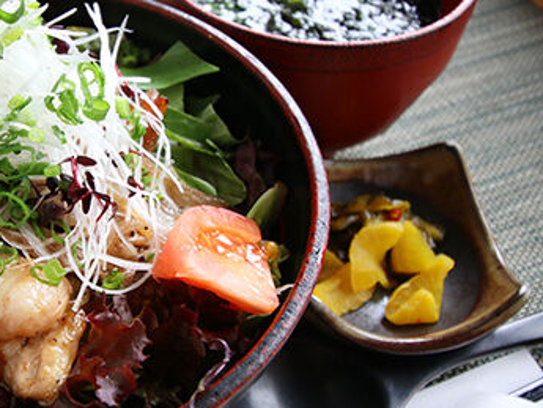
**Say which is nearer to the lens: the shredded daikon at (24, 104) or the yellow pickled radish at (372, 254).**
Going with the shredded daikon.

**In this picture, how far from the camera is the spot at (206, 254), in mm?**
The spot at (206, 254) sits about 366 millimetres away.

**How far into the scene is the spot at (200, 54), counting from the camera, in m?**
Its depth is about 0.427 metres.

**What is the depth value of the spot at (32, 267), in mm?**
I'd estimate 357 millimetres.

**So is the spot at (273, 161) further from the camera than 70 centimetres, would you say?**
No

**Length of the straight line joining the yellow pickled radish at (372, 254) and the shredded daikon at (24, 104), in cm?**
Approximately 15.5 centimetres.

